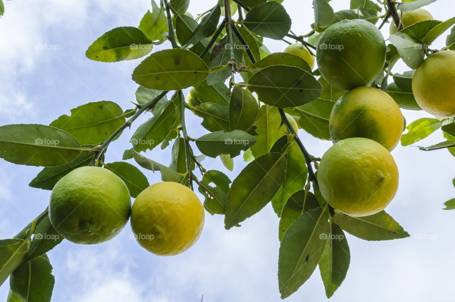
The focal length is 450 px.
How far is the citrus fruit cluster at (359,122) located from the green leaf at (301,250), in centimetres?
around 9.4 centimeters
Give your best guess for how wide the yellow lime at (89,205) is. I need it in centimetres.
around 5.4 centimeters
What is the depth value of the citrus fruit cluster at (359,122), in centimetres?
around 30.3 centimeters
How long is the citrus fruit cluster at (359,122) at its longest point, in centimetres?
around 13.0 centimeters
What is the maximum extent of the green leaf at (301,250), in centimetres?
around 6.6 centimeters
